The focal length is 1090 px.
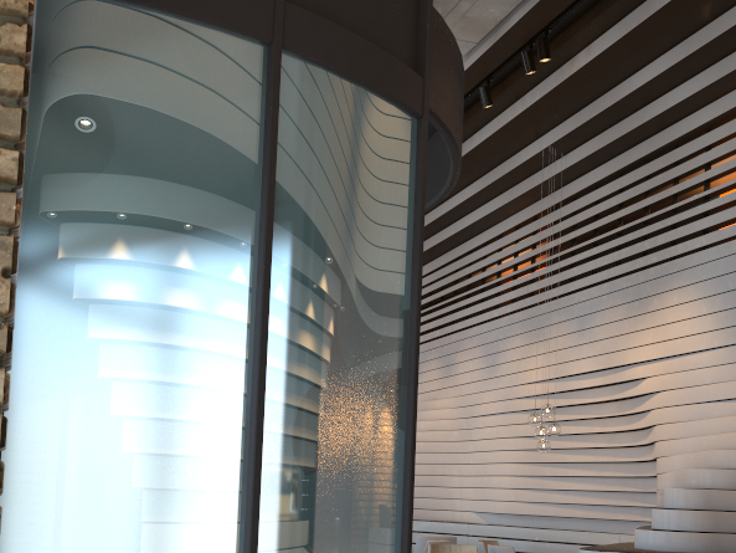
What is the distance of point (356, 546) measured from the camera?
2.86 meters

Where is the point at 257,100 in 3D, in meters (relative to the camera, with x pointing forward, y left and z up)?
(2.79, 0.27, 0.43)

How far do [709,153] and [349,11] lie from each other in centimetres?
919

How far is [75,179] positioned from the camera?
2.52 m

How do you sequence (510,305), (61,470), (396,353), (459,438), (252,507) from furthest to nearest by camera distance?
(459,438), (510,305), (396,353), (252,507), (61,470)

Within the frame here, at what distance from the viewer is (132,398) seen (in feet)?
8.16

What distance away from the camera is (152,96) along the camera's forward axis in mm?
2629

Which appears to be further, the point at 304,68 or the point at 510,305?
the point at 510,305

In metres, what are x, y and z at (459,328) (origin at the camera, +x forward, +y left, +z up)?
(17.45, -1.47, -0.83)

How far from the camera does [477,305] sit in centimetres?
1688

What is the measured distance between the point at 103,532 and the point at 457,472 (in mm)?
14654

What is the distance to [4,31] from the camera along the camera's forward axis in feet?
7.30

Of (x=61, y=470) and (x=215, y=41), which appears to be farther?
(x=215, y=41)

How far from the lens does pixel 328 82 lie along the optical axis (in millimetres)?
2954

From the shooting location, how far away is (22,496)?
2.36 metres

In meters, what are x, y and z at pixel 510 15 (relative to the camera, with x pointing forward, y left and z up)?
(11.23, -1.42, 2.56)

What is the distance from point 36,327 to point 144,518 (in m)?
0.49

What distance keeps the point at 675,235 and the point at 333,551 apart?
970 centimetres

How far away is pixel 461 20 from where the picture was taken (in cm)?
1126

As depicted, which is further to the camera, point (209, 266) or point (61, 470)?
point (209, 266)

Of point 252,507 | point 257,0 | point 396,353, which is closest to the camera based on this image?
point 252,507

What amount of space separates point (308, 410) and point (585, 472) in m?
11.7

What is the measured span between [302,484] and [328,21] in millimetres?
1195
